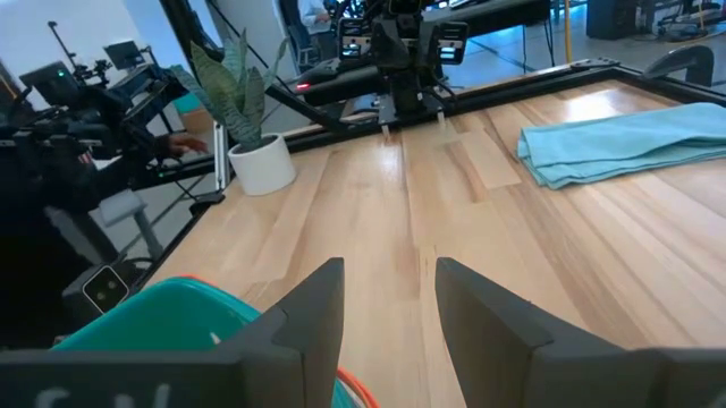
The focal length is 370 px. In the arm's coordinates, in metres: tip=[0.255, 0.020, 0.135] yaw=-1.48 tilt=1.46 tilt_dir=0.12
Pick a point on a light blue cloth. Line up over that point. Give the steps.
Light blue cloth: pixel (581, 152)
Where the gripper would land: below the picture
Error right in the picture ≈ 0.224 m
Error up in the picture ≈ 0.329 m
Picture right, in the arm's axes = (cos(yaw), sin(yaw)) = (cos(-1.48), sin(-1.48)) = (0.091, -0.996)
Picture up, in the arm's axes = (-sin(yaw), cos(yaw)) = (0.996, 0.091)
Move = error right * picture right + error up * picture up = 0.224 * (0.091, -0.996) + 0.329 * (0.996, 0.091) = (0.348, -0.193) m
Target = tip + move = (0.255, 0.020) + (0.348, -0.193) = (0.603, -0.173) m
Length of the move = sqrt(0.348^2 + (-0.193)^2) = 0.398 m
Lined up to begin with (within 0.02 m)? 0.398 >= 0.02, so no
